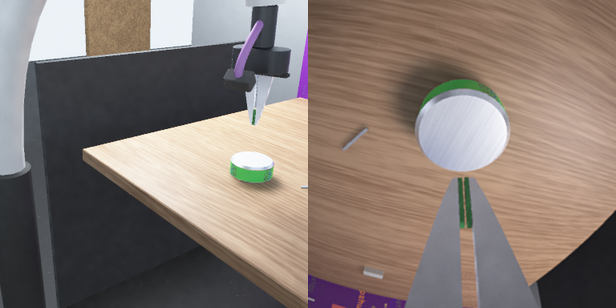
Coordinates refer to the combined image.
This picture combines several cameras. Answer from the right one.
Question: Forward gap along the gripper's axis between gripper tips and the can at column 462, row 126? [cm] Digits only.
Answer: 7.8

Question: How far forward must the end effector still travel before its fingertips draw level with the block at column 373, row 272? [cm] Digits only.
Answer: 10.8

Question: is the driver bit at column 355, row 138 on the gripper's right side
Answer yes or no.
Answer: No

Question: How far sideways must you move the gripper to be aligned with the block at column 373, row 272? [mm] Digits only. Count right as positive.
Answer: -175

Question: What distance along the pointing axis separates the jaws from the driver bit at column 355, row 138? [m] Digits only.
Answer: 0.111

